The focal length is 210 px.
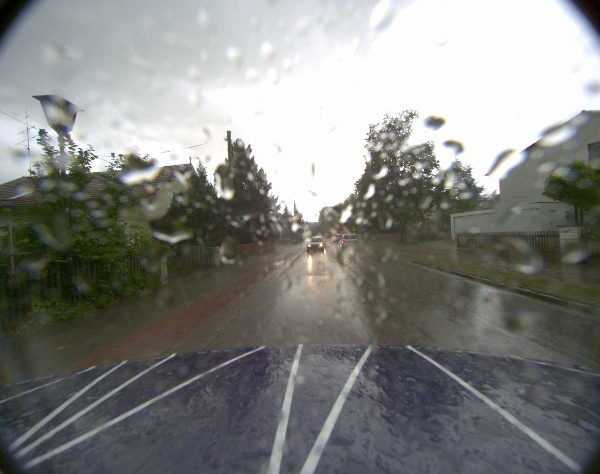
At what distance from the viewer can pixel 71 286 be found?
13.8 feet

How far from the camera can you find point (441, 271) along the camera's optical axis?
28.0ft

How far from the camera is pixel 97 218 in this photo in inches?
205

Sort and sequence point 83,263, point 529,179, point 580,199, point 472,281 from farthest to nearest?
point 529,179
point 580,199
point 472,281
point 83,263

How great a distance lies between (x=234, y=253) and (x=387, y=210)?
19953mm

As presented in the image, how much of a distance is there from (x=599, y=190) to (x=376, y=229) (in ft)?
79.6

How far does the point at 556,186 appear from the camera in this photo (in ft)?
34.4

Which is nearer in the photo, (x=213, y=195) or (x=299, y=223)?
(x=213, y=195)

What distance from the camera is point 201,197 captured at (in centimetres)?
1088

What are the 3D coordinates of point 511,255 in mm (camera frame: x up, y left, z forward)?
(-728, -9618, 9624)

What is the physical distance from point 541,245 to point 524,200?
17.2 metres

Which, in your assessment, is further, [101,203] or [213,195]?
[213,195]

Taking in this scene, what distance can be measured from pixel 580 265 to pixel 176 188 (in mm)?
21047

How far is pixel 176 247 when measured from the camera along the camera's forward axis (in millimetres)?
12310

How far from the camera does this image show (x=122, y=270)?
5.29 meters

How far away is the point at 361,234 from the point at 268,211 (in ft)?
83.8

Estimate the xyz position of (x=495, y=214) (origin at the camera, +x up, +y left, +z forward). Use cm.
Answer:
(204, -1615, 1747)

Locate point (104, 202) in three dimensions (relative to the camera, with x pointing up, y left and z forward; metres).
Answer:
(0.92, 4.91, 5.25)

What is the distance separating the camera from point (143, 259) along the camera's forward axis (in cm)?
602

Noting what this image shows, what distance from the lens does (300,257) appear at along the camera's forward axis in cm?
1706

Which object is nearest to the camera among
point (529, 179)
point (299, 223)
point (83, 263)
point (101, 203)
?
point (83, 263)

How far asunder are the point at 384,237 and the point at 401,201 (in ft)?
15.8

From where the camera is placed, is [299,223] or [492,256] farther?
[299,223]
